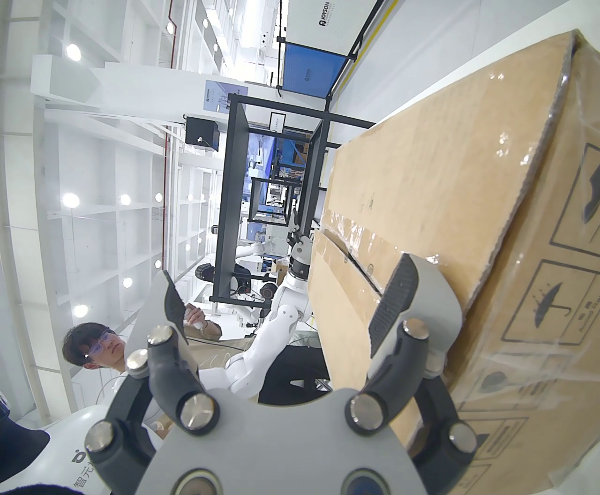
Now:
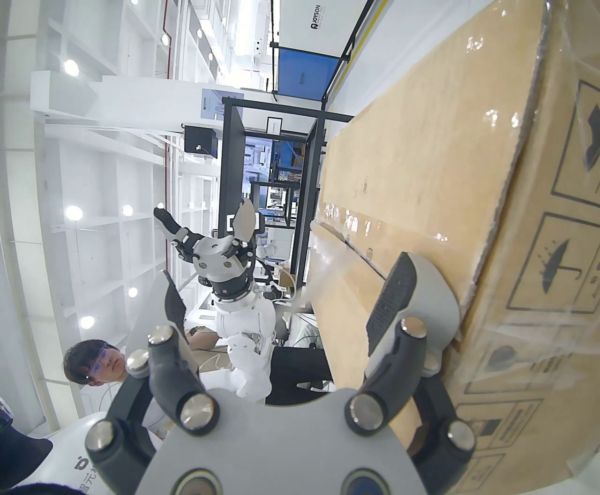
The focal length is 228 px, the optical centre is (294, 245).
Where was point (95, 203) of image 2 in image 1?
[93, 191]
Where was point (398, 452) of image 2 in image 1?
on the gripper
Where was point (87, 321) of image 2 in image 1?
[80, 309]
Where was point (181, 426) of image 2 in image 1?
on the gripper
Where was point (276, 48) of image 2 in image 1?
[283, 43]
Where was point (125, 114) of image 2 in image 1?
[127, 102]
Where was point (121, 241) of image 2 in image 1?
[117, 230]
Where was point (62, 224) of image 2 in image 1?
[58, 211]
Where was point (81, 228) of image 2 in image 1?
[77, 216]
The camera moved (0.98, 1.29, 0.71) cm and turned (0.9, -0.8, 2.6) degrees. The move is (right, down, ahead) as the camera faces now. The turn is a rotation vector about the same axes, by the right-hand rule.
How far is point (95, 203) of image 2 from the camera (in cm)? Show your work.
In image 1: (93, 191)
Lens distortion: too large to triangulate
Depth ≈ 348.4 cm
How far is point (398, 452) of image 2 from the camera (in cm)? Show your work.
In image 1: it moves with the camera, so can't triangulate
Depth ≈ 5.0 cm
